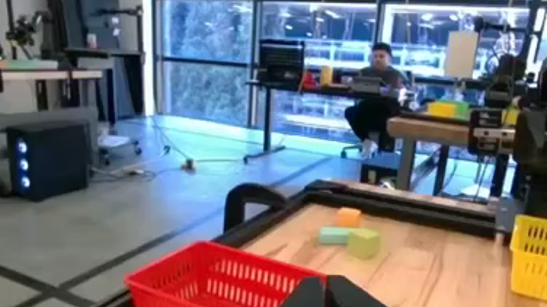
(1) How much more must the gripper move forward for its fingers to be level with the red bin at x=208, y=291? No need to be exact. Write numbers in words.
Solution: Thirty-four centimetres
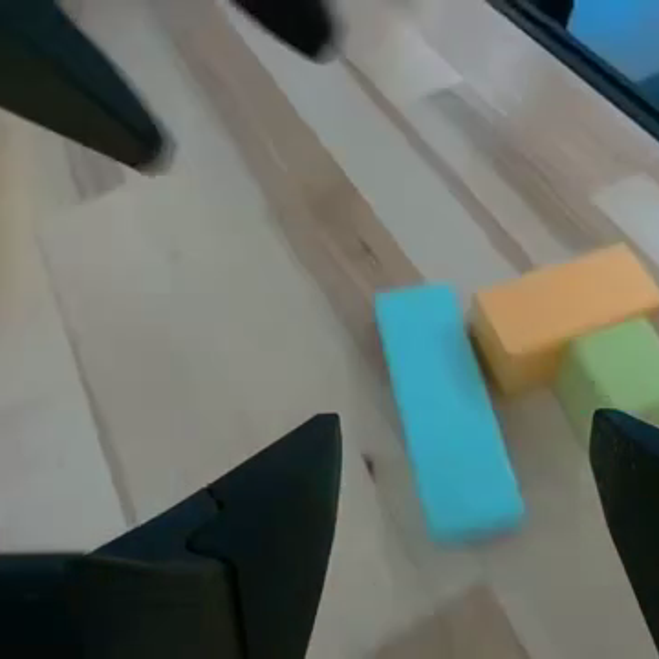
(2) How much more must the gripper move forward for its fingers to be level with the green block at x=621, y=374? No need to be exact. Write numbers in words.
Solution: Seven centimetres
